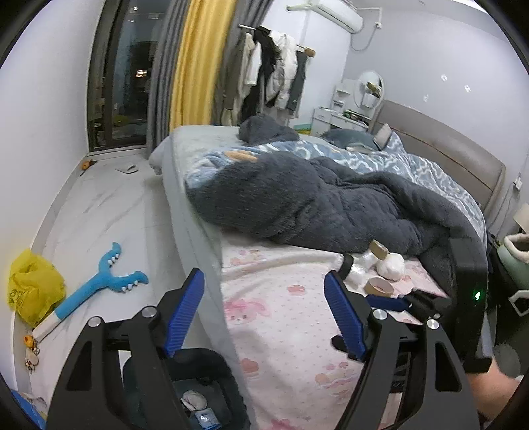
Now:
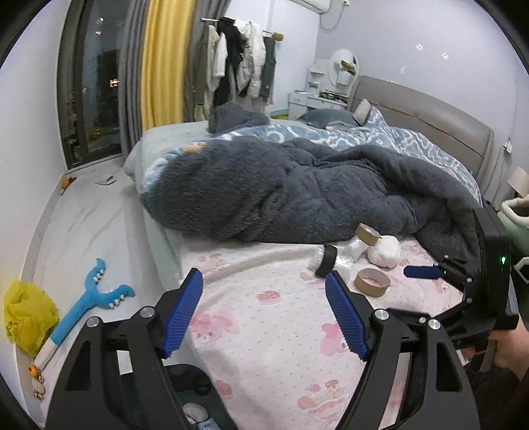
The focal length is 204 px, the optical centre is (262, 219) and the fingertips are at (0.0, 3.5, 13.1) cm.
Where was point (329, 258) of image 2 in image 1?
[347, 265]
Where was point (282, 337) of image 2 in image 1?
[306, 323]
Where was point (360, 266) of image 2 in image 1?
[370, 276]
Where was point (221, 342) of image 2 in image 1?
[254, 324]
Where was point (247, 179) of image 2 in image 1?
[290, 191]
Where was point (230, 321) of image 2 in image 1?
[264, 307]
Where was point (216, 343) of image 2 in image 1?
[250, 324]
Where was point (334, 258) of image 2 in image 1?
[351, 266]
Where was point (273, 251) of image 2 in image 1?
[302, 253]
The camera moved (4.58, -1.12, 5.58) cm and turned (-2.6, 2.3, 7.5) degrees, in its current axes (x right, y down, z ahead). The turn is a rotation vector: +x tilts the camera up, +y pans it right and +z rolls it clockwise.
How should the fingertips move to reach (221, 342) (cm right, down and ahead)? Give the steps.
In image 1: (254, 324)
Lens distortion: too large to triangulate
Depth by eye ≈ 20.2 cm
Right of the camera ≈ -4.8 cm
Down from the camera ≈ 14.4 cm
From the fingertips = (right, down, depth) - fingertips = (-4.8, 14.4, 20.2) - (0.0, 3.5, 13.1) = (-4.8, 10.9, 7.1) cm
Is that point where the fingertips would close? no
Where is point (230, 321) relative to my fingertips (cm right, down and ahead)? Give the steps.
In image 1: (264, 307)
Lens distortion: too large to triangulate
Depth by eye ≈ 22.1 cm
Right of the camera ≈ -3.8 cm
Down from the camera ≈ 12.3 cm
From the fingertips = (right, down, depth) - fingertips = (-3.8, 12.3, 22.1) - (0.0, 3.5, 13.1) = (-3.8, 8.8, 9.0) cm
Is that point where the fingertips would close? no
